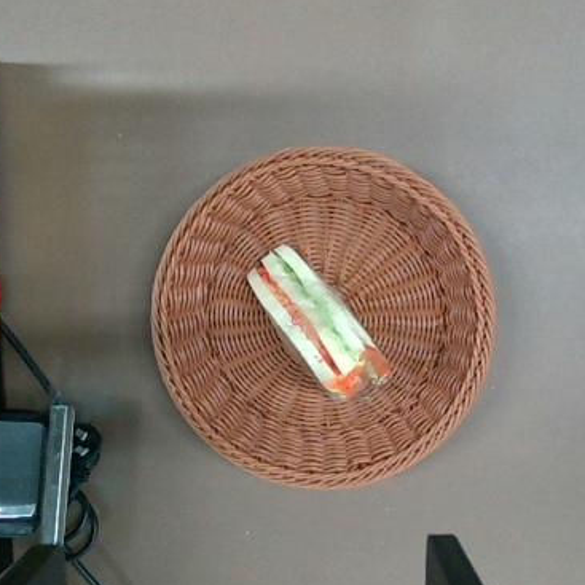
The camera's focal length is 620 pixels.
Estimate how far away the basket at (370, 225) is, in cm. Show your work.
Real size ≈ 29.1 cm
Edge pixels: (152, 318), (493, 318)
Size in pixels = 493 − 152 = 341 px
Depth = focal length × real size ÷ size in pixels = 620 × 29.1 ÷ 341 = 52.9 cm
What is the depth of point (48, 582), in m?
0.135
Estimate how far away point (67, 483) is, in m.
0.542
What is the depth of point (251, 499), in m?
0.608
